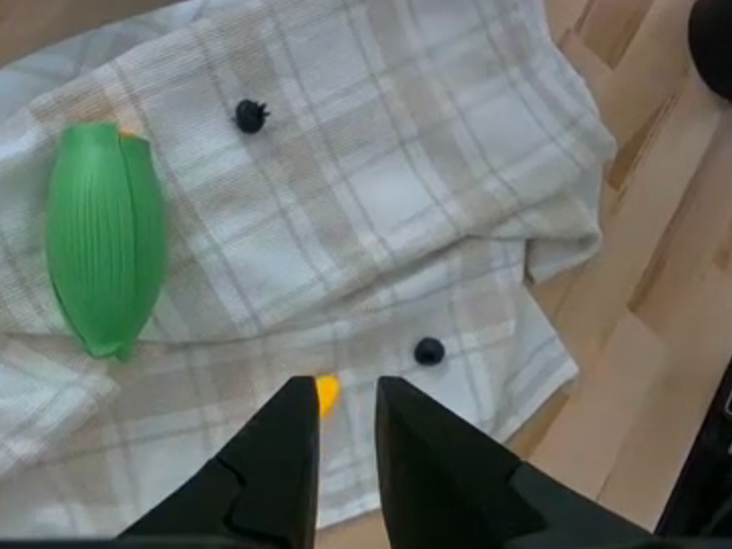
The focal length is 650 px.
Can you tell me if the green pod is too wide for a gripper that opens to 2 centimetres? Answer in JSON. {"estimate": true}
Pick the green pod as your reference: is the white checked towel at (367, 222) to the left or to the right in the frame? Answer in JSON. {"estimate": "right"}
